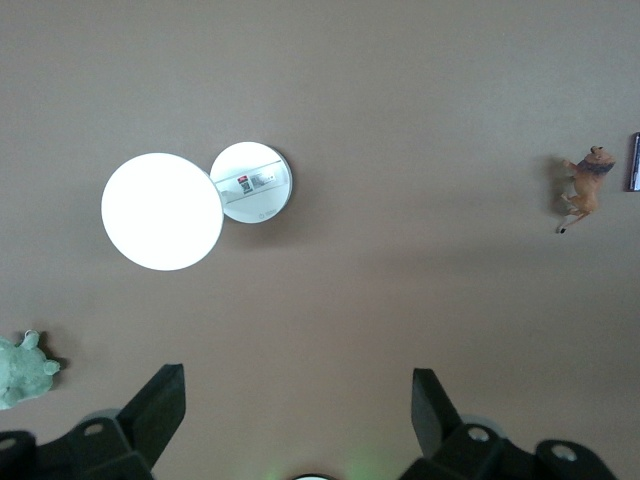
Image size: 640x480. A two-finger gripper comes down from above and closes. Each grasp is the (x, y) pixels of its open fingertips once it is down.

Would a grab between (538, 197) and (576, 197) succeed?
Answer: No

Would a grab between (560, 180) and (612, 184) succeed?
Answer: Yes

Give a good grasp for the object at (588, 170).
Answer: [[562, 181], [610, 182]]

